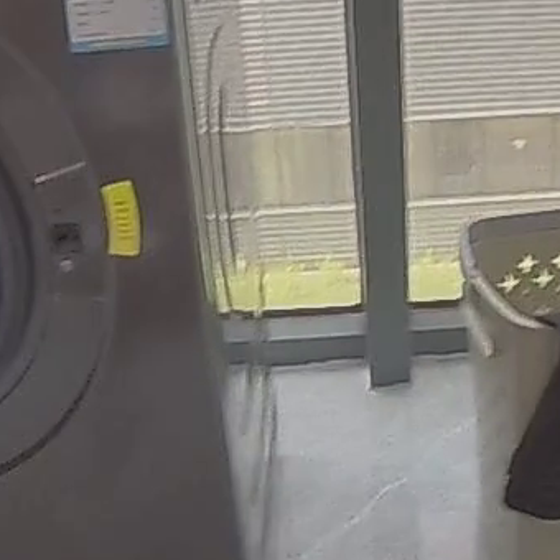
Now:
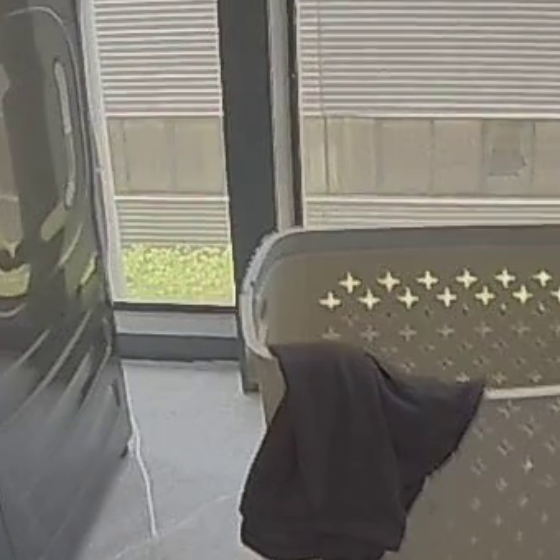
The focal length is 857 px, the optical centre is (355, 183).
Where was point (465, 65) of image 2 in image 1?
[558, 59]
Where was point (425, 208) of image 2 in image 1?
[521, 197]
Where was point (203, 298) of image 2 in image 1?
[311, 301]
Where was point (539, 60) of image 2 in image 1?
out of view
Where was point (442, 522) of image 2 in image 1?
out of view
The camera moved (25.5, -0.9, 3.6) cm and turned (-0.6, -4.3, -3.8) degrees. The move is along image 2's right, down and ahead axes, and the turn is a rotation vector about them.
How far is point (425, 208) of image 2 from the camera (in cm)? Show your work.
In image 1: (521, 197)
Lens distortion: small
Corrected for the turn = (521, 197) rotated by (0.6, 4.3, 3.8) degrees = (588, 202)
Disparity in x = 588 − 425 = 163 px
Pixels from centre = 588 − 355 = 233 px
Depth = (focal length × move right − pixels from centre × move ahead) / disparity = (857 × 25.5 − 233 × 3.6) / 163 = (21853.5 − 838.8) / 163 = 21014.7 / 163 = 128.9 cm
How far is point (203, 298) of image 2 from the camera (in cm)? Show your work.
In image 1: (311, 301)
Lens distortion: small
Corrected for the turn = (311, 301) rotated by (0.6, 4.3, 3.8) degrees = (368, 291)
Disparity in x = 368 − 203 = 165 px
Pixels from centre = 368 − 355 = 13 px
Depth = (focal length × move right − pixels from centre × move ahead) / disparity = (857 × 25.5 − 13 × 3.6) / 165 = (21853.5 − 46.8) / 165 = 21806.7 / 165 = 132.2 cm
